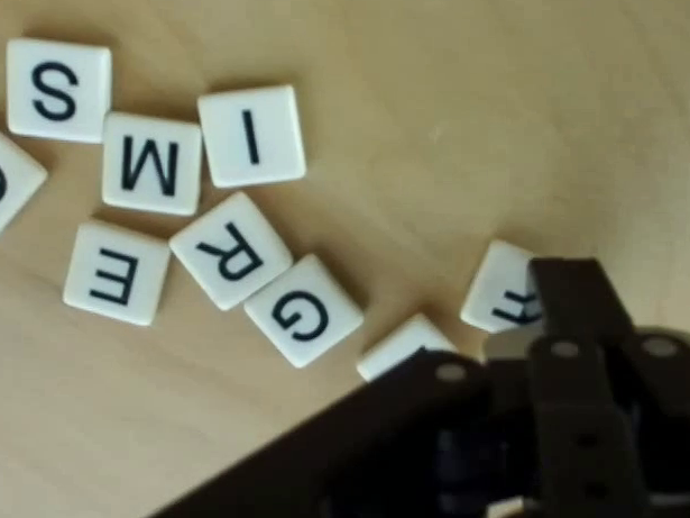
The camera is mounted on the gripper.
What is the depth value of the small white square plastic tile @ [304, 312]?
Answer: 0.175 m.
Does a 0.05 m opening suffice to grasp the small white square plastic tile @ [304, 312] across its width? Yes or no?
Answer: Yes.
